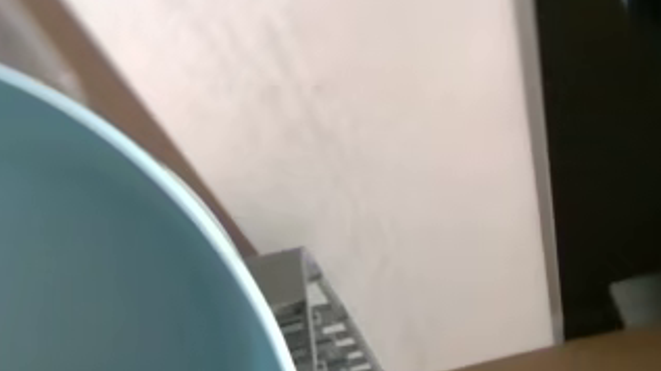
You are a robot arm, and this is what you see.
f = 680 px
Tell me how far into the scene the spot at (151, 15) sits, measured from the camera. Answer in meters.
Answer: about 0.572 m
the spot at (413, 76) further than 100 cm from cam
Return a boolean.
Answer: false
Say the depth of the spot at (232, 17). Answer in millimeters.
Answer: about 586 mm
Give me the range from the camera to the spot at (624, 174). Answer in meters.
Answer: about 0.905 m
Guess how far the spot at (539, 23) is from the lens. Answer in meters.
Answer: about 0.663 m
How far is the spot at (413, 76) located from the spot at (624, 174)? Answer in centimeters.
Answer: about 39.4 cm
